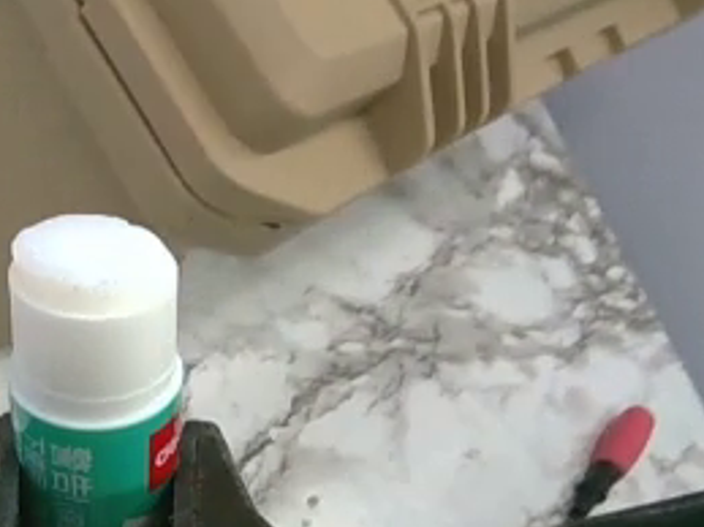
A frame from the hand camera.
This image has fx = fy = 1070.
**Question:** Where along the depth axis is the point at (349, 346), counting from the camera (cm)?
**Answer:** ~56.8 centimeters

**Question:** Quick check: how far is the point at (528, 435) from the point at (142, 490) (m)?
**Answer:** ~0.543 meters

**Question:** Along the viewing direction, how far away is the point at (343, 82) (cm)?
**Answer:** ~29.0 centimeters

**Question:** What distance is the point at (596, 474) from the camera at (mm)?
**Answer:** ~654 millimeters

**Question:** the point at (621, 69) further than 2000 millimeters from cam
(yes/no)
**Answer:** no

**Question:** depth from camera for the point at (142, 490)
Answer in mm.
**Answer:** ~114 millimeters

